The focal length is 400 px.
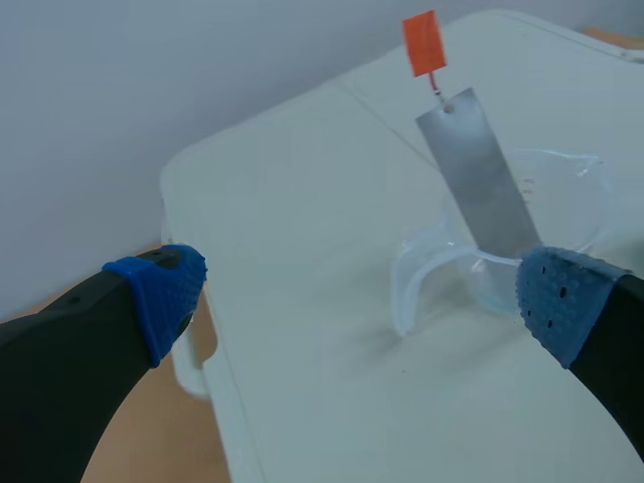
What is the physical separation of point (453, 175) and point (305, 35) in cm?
50.8

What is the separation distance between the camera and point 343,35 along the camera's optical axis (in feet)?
2.203

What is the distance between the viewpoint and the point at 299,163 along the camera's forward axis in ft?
1.467

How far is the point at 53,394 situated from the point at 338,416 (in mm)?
221

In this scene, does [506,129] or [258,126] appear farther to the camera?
[258,126]

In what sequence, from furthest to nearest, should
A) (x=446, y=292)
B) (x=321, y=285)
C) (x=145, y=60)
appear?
(x=145, y=60), (x=321, y=285), (x=446, y=292)

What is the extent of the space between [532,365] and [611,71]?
36.4cm

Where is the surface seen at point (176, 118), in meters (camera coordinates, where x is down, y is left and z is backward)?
(-0.215, 0.244, -0.645)

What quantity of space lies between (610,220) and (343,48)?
1.759ft

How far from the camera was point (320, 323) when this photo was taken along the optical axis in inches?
12.24

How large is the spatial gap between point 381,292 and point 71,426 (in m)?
0.262

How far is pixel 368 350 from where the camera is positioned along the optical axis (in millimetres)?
287

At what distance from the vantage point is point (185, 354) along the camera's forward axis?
32.5cm

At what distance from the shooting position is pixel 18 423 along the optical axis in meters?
0.060

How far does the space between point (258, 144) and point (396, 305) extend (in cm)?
30.4

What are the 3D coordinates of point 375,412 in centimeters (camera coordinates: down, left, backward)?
(10.7, -3.3, -25.9)

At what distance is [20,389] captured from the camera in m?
0.060

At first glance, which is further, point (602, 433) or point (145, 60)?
point (145, 60)

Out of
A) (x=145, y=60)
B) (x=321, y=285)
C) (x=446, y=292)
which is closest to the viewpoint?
(x=446, y=292)

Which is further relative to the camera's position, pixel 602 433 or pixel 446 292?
pixel 446 292

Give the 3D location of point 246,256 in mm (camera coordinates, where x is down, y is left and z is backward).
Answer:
(6, 75, -376)

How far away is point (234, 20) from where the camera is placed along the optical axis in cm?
58.6

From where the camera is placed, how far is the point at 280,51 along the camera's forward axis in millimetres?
645
